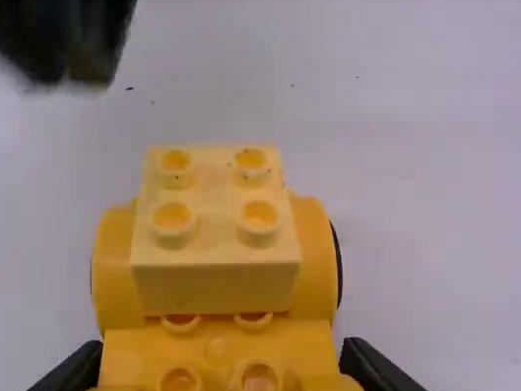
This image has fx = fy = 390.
- EE-frame delta to the paler yellow four-stud block: 0.1 inches left, 1.4 inches up, 0.2 inches back
